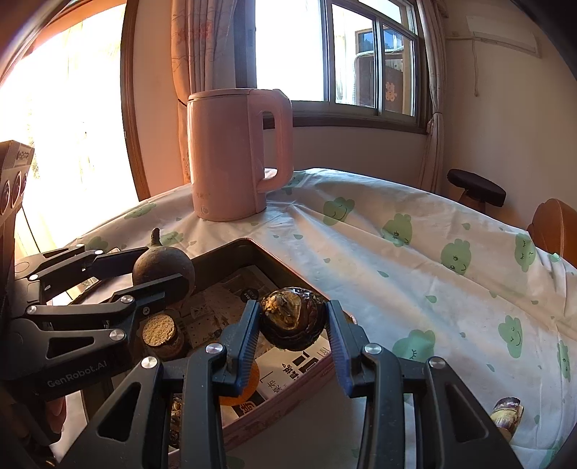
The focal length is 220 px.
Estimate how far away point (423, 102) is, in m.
1.479
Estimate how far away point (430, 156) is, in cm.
169.5
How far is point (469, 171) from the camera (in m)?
1.617
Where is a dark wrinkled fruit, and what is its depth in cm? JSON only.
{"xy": [292, 320], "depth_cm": 10.6}
